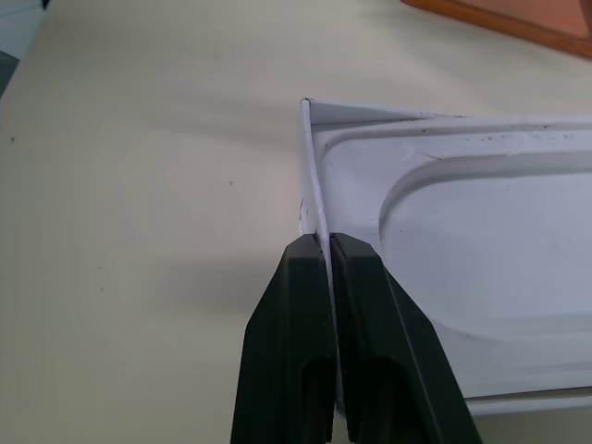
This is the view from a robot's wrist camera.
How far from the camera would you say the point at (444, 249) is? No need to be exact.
I'd say 4 inches.
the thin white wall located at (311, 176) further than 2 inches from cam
yes
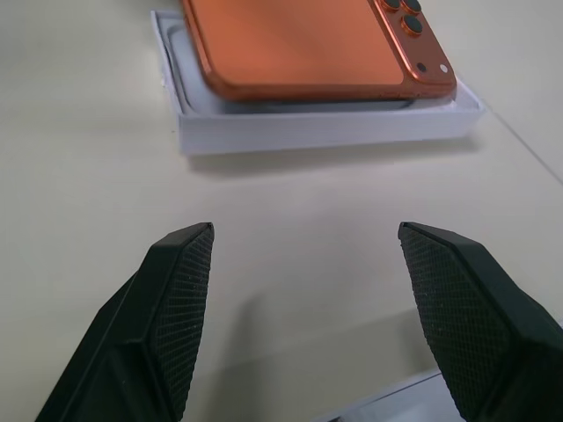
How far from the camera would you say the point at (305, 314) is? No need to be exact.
I'd say 5 inches.
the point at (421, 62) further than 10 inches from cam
no
